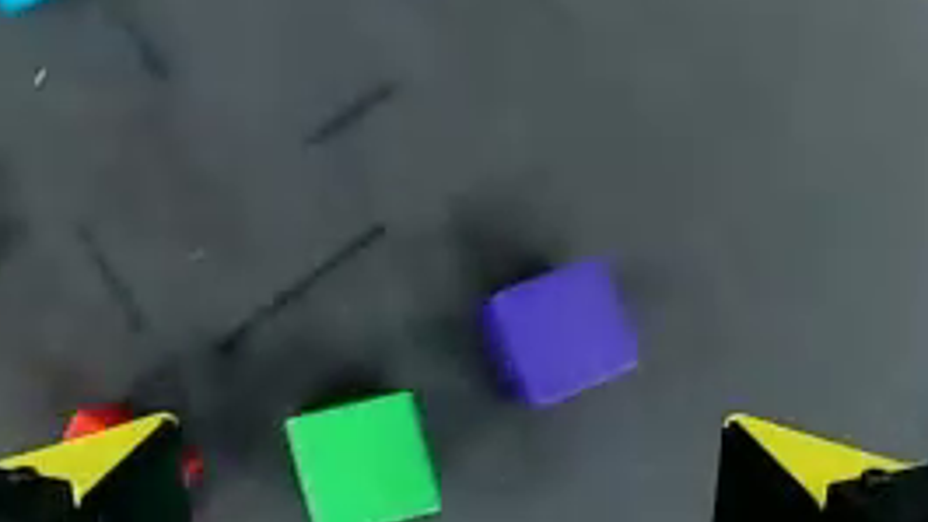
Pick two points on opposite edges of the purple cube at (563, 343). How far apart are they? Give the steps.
Real size ≈ 3.0 cm
Edges: (539, 279), (581, 391)
Apparent size = √((581 − 539)² + (391 − 279)²) = 120 px
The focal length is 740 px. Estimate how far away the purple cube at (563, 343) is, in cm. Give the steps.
Depth = focal length × real size ÷ apparent size = 740 × 3.0 ÷ 120 = 18.5 cm
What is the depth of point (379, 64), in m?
0.225
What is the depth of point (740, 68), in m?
0.250
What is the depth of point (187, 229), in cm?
19.9
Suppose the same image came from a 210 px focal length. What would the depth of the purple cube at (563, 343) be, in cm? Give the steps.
Depth = focal length × real size ÷ apparent size = 210 × 3.0 ÷ 120 = 5.2 cm
